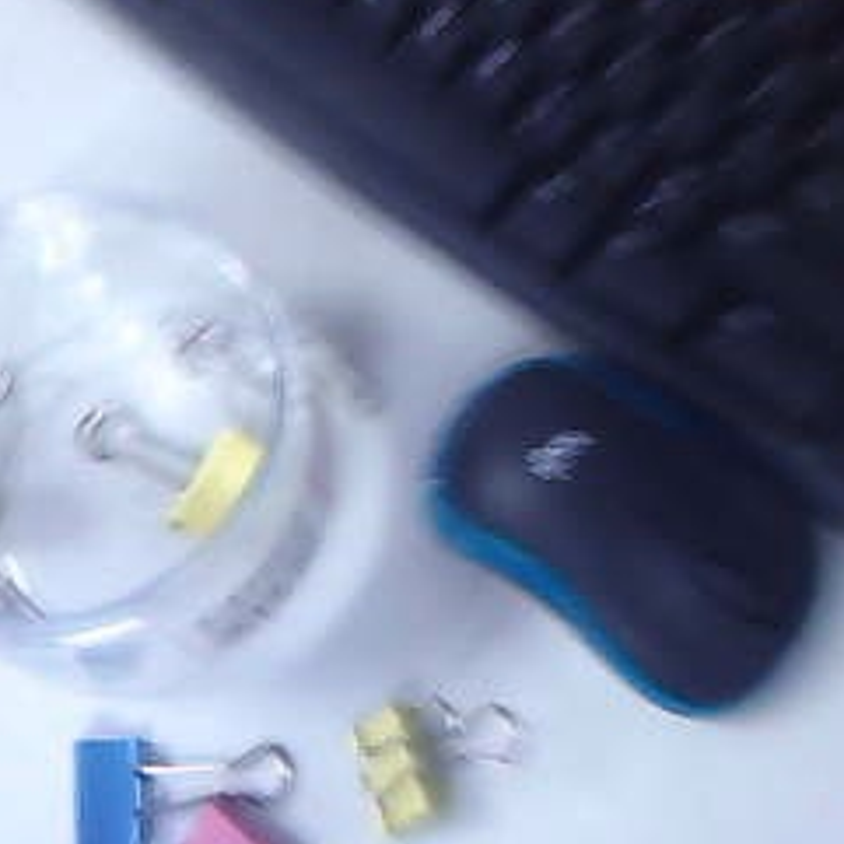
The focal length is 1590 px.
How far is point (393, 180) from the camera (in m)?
0.399
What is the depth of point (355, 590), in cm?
38.0
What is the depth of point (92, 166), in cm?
42.5
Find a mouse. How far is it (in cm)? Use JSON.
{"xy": [583, 481], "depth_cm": 34.8}
